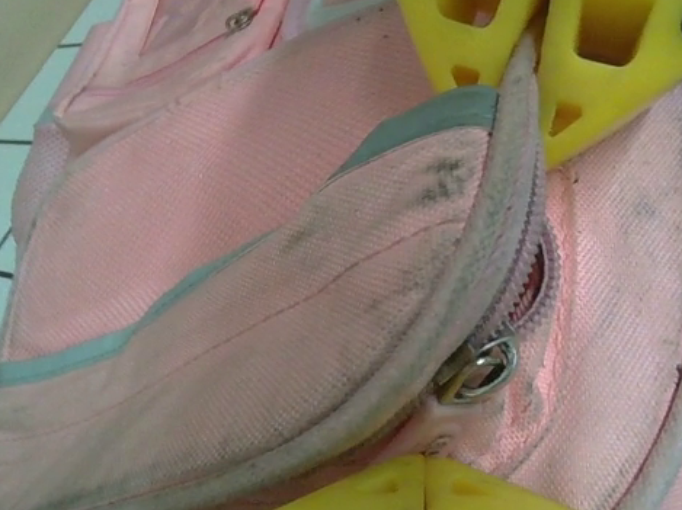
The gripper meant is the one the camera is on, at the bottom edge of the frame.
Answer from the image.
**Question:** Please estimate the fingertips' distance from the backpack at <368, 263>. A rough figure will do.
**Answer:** Estimated at 0.04 meters.

